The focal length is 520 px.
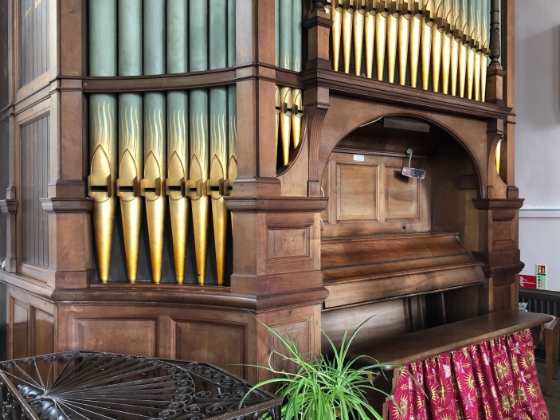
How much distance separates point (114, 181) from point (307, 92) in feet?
3.42

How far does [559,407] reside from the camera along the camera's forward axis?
3.52m

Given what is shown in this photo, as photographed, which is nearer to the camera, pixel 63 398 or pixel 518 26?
pixel 63 398

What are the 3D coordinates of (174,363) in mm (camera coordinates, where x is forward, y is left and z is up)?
(2152, 432, -624)

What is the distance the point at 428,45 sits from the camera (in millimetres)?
3088

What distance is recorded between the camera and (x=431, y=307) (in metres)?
3.79

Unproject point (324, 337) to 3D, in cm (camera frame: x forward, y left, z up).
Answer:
(296, -25, -72)

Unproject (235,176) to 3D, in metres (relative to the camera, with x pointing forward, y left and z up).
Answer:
(2.45, 0.21, 0.16)

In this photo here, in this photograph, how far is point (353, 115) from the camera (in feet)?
9.13

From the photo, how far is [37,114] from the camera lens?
2.88 m

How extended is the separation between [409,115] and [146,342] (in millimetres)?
1919

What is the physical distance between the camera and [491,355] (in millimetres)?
3065

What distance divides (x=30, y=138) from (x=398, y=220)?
2403 millimetres

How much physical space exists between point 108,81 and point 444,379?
2.31m

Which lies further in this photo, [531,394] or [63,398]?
[531,394]

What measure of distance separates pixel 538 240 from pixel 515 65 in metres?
1.69

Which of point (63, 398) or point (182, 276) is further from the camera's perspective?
point (182, 276)

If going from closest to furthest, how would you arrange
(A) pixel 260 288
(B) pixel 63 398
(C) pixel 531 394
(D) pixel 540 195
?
(B) pixel 63 398 → (A) pixel 260 288 → (C) pixel 531 394 → (D) pixel 540 195

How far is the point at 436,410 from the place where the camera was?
2.71 metres

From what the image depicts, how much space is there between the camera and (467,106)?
3304 mm

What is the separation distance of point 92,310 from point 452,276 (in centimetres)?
220

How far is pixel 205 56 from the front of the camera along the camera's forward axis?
254 cm

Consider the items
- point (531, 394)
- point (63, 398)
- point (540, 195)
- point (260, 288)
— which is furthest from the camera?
point (540, 195)
